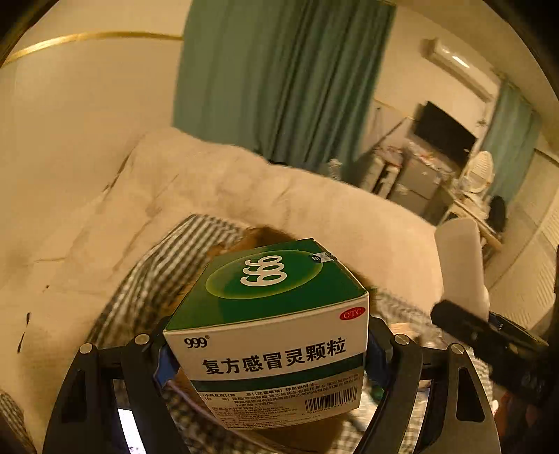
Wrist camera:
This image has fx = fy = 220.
Which is closest to the camera between point column 341, row 239 and the checked bedcover near column 154, row 272? If something is missing from the image, reply "none".
the checked bedcover near column 154, row 272

Point to a green-and-white medicine box, then give the depth in m. If something is missing from the image, reply "none".
column 269, row 325, 0.07 m

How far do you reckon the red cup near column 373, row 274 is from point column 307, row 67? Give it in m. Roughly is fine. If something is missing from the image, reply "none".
none

Distance of point column 164, row 251 from the lens? Give it in m. Roughly is fine.
about 0.37 m

How far are point column 138, row 339 and point column 232, row 134 from each other? Give it in m. Roughly is fine.
about 1.60 m

